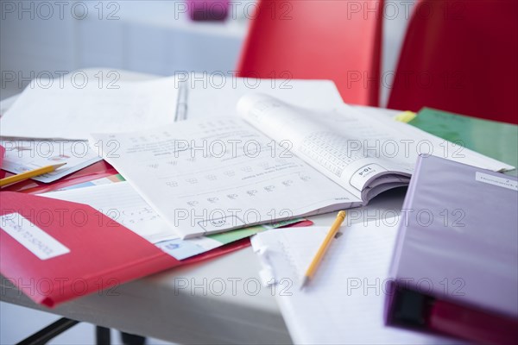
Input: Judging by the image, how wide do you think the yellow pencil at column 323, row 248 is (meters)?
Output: 0.006
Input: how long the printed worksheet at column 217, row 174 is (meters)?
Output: 0.275
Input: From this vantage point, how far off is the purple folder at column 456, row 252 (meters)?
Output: 0.729
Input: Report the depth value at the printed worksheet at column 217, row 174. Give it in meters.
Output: 0.928
